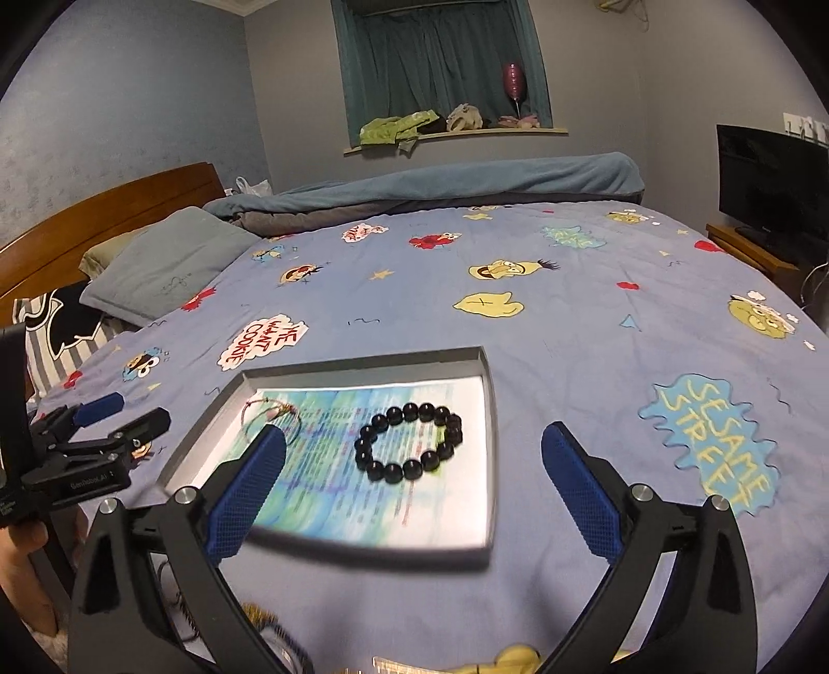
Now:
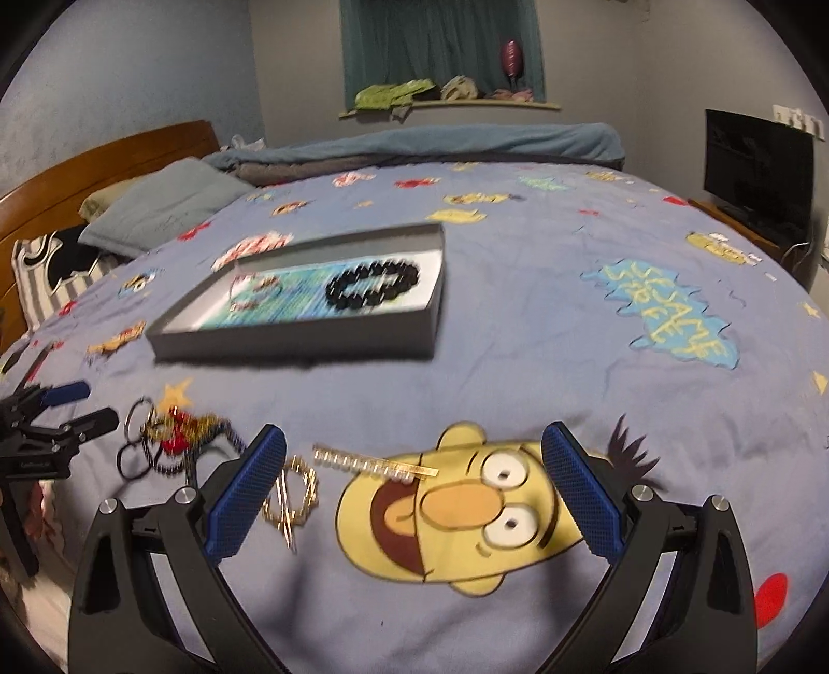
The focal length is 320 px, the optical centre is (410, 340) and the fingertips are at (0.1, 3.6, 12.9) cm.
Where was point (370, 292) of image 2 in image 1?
[410, 462]
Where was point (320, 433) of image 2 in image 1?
[378, 649]
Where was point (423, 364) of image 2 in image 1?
[479, 578]
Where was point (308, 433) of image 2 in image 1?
[365, 648]
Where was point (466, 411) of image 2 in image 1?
[525, 638]
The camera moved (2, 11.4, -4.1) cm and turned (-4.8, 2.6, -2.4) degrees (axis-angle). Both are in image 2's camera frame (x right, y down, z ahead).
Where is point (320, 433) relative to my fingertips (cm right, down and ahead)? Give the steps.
In image 1: (378, 649)
Lens distortion: too large to triangulate
Depth ≈ 17.2 cm
Right of the camera ≈ -5.1 cm
Down from the camera ≈ 5.3 cm
Offset = (right, down, depth) - fingertips = (-5.1, 5.3, 17.2) - (0.1, 3.6, 12.9) = (-5.2, 1.7, 4.3) cm
Is that point where the fingertips would close? no
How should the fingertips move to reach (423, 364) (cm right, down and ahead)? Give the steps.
In image 1: (479, 578)
Lens distortion: too large to triangulate
Depth ≈ 20.1 cm
Right of the camera = (x - centre x) × depth / focal length = (423 - 410) × 20.1 / 320 = 0.8 cm
Down from the camera = (y - centre y) × depth / focal length = (364 - 340) × 20.1 / 320 = 1.5 cm
Offset = (right, down, depth) - fingertips = (0.8, 1.5, 20.1) - (0.1, 3.6, 12.9) = (0.7, -2.1, 7.2) cm
Is that point where the fingertips would close? no
